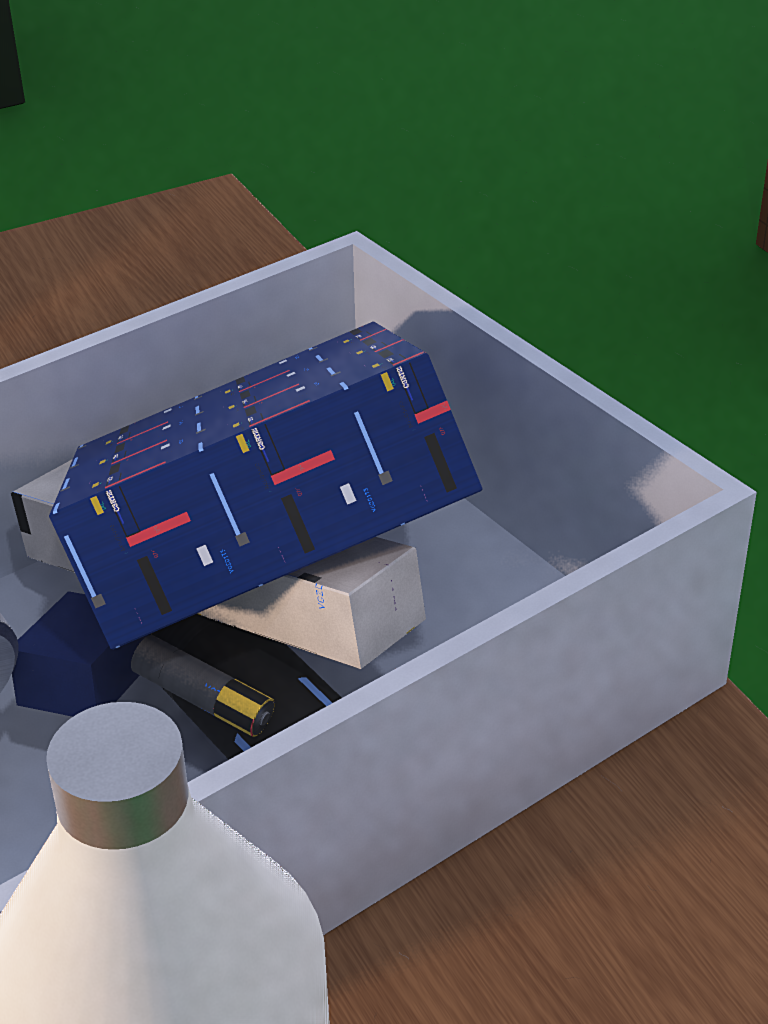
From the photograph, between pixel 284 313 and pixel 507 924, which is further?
pixel 284 313

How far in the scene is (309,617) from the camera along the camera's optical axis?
718 mm

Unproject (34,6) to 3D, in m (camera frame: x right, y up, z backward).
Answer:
(-0.768, 1.110, -3.655)

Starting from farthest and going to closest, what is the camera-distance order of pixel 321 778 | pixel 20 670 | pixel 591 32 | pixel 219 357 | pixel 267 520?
pixel 591 32 > pixel 219 357 > pixel 20 670 > pixel 267 520 > pixel 321 778

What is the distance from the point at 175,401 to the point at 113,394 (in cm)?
4.1

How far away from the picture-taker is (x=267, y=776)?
2.048 ft

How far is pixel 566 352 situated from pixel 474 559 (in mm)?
1708

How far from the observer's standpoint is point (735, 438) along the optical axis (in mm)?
2380

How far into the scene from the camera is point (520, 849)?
2.432ft

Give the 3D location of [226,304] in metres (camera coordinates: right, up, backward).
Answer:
(-0.084, 0.110, -0.884)

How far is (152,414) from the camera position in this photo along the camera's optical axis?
0.891 m

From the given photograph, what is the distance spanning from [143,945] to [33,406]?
501mm

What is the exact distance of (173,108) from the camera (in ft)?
10.652

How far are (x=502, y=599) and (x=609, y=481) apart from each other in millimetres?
93

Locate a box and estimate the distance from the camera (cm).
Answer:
[259,480], 68.7 cm

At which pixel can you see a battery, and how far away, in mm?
(202, 685), 720 mm

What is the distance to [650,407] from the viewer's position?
244.3cm

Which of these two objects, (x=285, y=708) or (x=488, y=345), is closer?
(x=285, y=708)

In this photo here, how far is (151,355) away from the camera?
869 mm
